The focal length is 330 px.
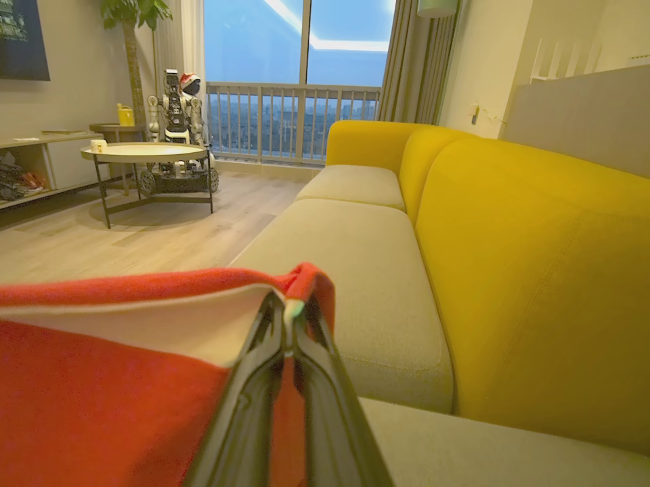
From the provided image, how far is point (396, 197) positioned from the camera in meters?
1.687

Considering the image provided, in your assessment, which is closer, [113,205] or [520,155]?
[520,155]

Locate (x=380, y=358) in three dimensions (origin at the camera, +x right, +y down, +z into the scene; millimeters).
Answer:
(101, 210, 633)

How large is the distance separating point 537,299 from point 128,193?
9.276 ft

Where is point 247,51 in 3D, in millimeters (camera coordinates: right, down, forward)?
(-792, -1991, 3378)

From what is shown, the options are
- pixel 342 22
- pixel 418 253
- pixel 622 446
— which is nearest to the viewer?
pixel 622 446

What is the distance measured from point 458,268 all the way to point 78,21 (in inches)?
124.85

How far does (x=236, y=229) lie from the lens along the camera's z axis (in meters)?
2.042

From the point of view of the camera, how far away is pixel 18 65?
6.127ft

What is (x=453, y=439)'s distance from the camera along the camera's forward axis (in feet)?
1.473

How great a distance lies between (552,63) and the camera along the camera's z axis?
1399 mm

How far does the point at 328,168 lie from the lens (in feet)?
7.544

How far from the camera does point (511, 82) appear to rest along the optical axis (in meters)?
1.479

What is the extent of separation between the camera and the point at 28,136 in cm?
206.4

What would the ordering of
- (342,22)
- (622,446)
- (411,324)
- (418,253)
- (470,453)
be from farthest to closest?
(342,22)
(418,253)
(411,324)
(622,446)
(470,453)

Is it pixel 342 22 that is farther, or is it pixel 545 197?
pixel 342 22

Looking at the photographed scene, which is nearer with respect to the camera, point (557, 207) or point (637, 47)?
point (557, 207)

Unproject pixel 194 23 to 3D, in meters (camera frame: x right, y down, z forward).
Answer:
(-1.276, -2.185, 3.151)

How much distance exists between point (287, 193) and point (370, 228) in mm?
1858

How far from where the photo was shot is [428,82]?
10.092ft

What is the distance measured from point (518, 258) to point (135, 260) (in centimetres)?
161.3

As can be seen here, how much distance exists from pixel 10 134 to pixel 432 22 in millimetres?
3346

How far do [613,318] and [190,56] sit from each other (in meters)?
3.870
